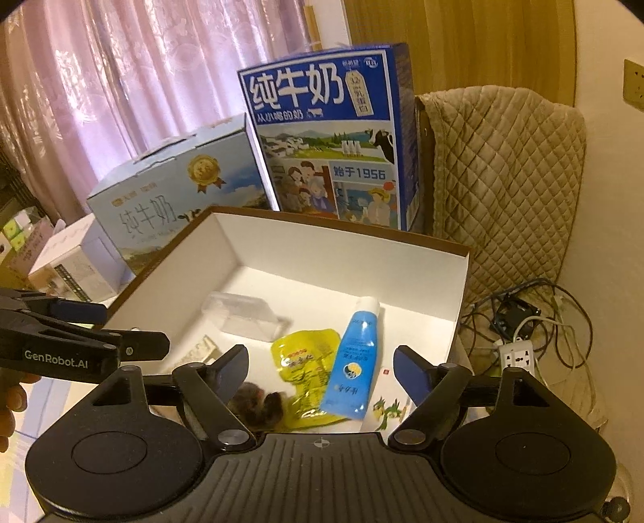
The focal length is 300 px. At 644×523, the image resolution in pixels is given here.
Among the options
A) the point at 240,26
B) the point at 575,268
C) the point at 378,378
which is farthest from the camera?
the point at 240,26

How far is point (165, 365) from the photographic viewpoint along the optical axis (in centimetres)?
36.0

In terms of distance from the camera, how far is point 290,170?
0.440 m

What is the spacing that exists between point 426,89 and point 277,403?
0.499 meters

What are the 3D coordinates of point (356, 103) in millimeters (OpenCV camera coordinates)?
(41, -209, 316)

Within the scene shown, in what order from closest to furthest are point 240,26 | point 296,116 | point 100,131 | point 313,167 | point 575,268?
point 296,116 < point 313,167 < point 575,268 < point 240,26 < point 100,131

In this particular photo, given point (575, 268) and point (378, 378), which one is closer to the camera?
point (378, 378)

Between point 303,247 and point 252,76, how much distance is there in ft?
0.836

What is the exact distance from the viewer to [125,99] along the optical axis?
95.3cm

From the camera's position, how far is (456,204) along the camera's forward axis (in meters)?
0.499

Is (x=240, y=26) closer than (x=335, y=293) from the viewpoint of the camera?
No

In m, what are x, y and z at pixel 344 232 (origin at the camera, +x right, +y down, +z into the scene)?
(0.024, -0.048, 0.311)

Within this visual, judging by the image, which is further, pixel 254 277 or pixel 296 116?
pixel 254 277

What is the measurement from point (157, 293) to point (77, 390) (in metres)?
0.249

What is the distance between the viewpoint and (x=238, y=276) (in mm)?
455

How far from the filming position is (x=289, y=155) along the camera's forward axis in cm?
42.1

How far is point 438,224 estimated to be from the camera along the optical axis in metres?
0.520

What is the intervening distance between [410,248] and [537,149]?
433 mm

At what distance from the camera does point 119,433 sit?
0.161 feet

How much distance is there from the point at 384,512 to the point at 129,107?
1521mm

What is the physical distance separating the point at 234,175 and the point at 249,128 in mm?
74

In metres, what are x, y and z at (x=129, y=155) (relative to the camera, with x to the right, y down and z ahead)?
(-0.938, -0.599, 1.163)

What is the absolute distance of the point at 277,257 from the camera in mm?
404
